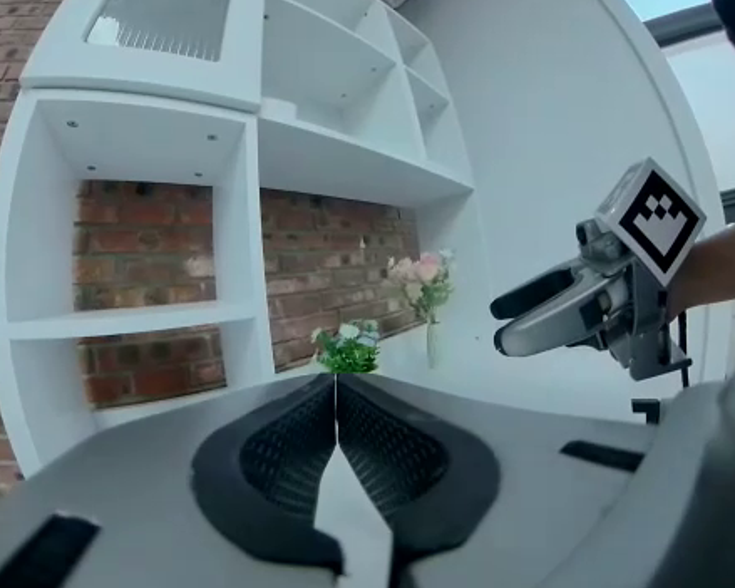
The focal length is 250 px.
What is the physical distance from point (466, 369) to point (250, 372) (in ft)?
1.825

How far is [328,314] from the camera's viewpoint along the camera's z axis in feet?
2.381

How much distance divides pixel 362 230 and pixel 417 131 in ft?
1.223

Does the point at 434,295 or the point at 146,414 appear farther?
the point at 434,295

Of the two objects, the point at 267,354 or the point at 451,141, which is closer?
the point at 267,354

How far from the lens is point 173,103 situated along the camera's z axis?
7.21 inches

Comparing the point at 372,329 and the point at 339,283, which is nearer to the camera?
the point at 372,329

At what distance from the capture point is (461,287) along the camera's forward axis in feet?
2.725

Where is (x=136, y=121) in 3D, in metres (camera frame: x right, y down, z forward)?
(-0.268, -0.195, 0.179)

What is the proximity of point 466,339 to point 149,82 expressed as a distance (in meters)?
0.969

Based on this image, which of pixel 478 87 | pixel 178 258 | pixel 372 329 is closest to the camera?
pixel 178 258

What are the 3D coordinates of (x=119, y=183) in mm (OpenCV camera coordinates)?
(-501, -209, 337)

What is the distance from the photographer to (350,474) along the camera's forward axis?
33.2 centimetres

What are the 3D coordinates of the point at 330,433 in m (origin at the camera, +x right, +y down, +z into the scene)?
(-0.015, 0.064, 0.110)

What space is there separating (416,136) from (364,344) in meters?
0.487

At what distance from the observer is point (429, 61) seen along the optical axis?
70.3 centimetres

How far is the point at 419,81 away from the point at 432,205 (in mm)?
409

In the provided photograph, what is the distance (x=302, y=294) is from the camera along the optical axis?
662 millimetres

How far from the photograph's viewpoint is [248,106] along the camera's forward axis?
0.790ft

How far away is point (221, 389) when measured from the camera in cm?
46.4

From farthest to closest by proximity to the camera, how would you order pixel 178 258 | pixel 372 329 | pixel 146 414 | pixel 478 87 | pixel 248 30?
pixel 478 87, pixel 372 329, pixel 178 258, pixel 146 414, pixel 248 30

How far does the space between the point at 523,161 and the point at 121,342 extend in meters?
1.093

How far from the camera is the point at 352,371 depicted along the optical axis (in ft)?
1.711
